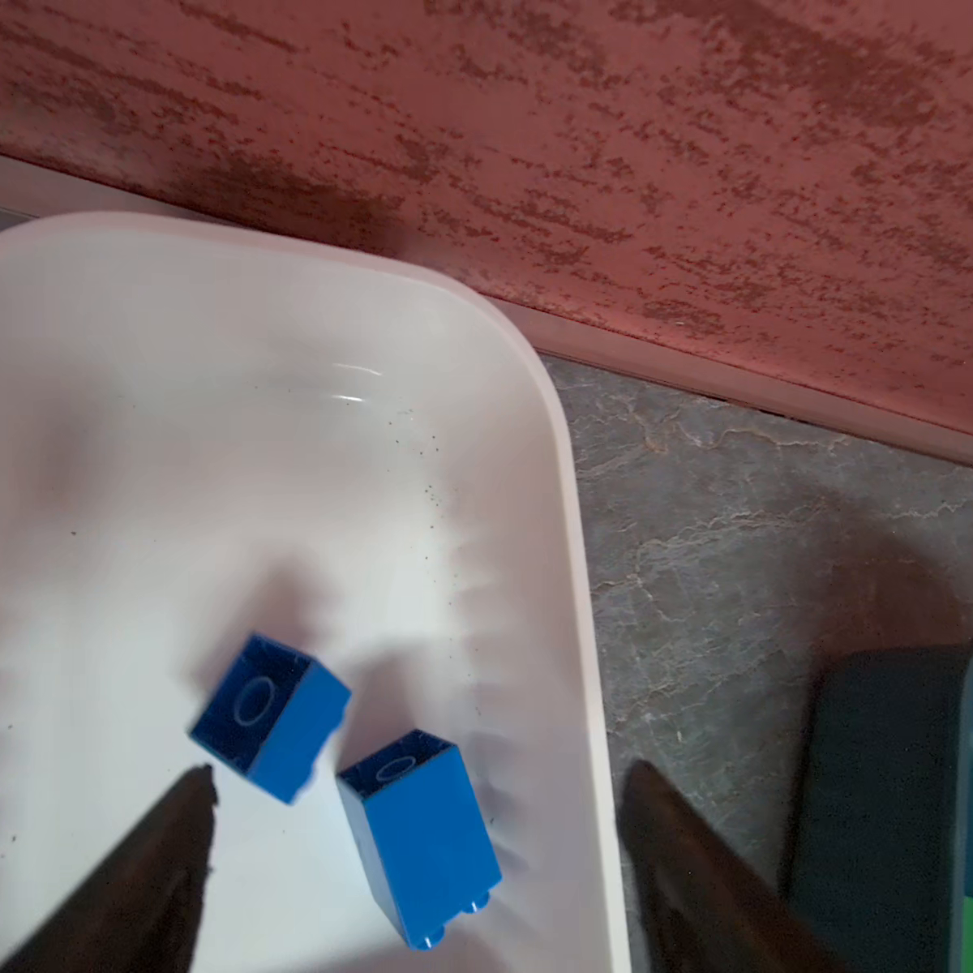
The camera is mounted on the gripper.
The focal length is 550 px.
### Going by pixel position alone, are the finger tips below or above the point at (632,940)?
Above.

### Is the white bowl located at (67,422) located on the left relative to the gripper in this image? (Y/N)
Y.

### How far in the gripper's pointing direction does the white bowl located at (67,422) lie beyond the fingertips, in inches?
3.8 in.

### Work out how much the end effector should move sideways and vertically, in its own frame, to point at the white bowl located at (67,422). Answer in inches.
Left by 4.1 in; up by 1.1 in.

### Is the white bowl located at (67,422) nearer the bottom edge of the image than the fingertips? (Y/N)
N.

